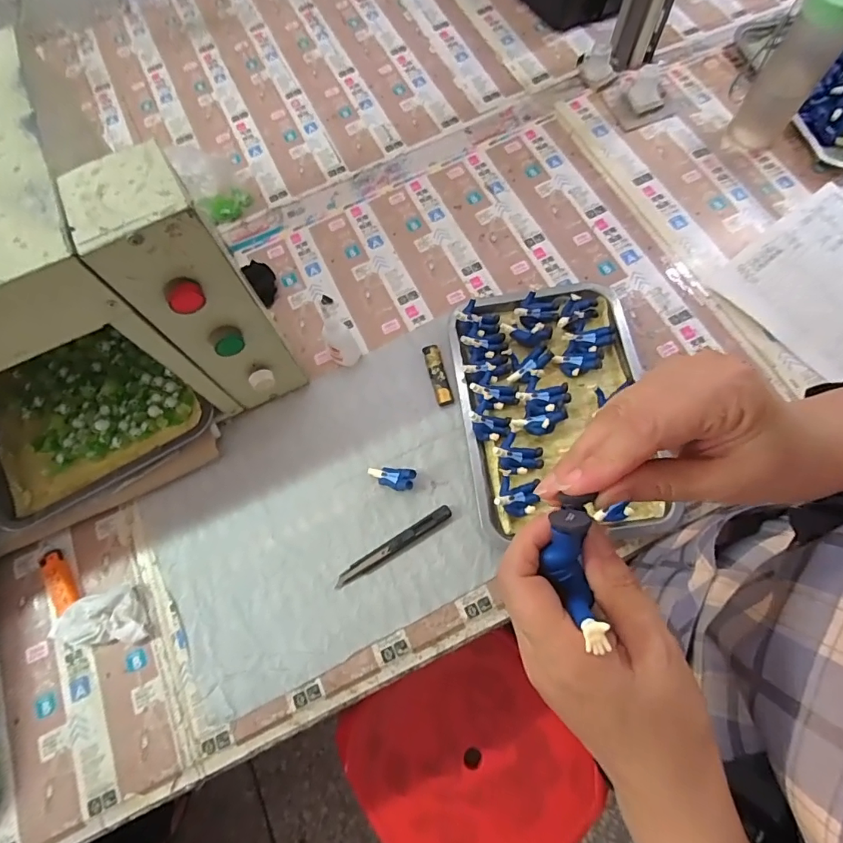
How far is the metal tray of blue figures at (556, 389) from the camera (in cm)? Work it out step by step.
Edges: (575, 284), (620, 534)
Real size parallel to the image plane ≈ 29.7 cm
Apparent size = sqrt((620 - 575)^2 + (534 - 284)^2) = 254 px
Focal length ≈ 470 px
Distance from the camera = focal length * real size / apparent size = 470 * 29.7 / 254 = 55.0 cm
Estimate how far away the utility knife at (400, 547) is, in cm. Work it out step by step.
Edges: (335, 585), (451, 510)
Real size parallel to the image plane ≈ 15.0 cm
Apparent size = sqrt((451 - 335)^2 + (585 - 510)^2) = 138 px
Distance from the camera = focal length * real size / apparent size = 470 * 15.0 / 138 = 51.1 cm
